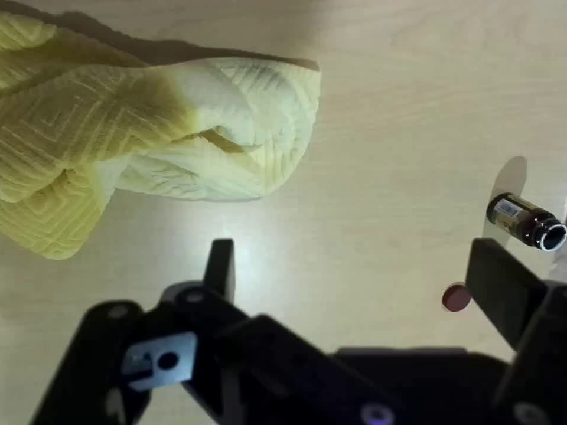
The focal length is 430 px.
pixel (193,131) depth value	37 cm
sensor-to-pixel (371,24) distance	44 cm
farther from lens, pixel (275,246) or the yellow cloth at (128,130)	pixel (275,246)
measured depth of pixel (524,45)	49 cm
